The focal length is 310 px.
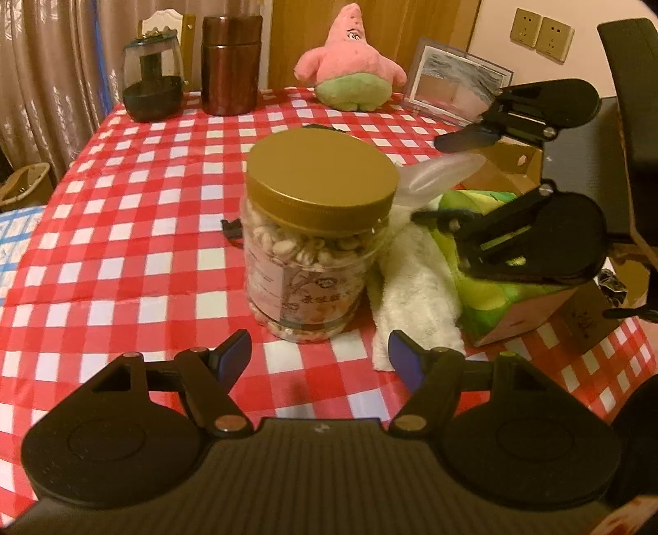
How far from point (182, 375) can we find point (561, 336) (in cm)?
36.2

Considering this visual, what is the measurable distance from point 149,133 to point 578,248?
0.583m

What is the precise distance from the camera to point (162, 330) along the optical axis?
230 mm

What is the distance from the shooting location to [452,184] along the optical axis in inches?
8.14

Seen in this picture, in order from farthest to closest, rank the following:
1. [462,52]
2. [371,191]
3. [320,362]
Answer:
1. [462,52]
2. [320,362]
3. [371,191]

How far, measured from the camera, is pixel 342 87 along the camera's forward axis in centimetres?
51.0

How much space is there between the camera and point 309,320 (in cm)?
22.1

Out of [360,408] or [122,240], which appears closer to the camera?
[360,408]

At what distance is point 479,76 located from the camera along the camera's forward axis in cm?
50.6

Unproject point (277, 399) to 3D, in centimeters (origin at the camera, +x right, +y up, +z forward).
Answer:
(-3.2, -10.2, 20.9)

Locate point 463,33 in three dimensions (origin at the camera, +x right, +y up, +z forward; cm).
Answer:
(36.7, 58.5, 56.7)

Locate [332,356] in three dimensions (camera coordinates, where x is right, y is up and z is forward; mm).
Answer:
(9, -77, 238)

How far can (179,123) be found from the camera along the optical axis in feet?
1.559

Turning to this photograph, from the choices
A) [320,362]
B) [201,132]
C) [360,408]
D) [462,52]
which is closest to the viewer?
[360,408]

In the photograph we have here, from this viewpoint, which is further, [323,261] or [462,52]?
[462,52]

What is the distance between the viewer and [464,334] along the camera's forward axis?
0.837 feet

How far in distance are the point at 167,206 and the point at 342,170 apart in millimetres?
250

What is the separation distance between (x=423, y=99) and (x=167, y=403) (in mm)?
690

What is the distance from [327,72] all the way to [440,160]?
1.372ft

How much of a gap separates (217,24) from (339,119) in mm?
288

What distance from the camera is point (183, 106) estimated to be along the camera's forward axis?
1.721 ft

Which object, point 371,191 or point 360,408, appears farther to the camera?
point 360,408

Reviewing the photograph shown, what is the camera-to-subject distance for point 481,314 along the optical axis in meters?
0.227
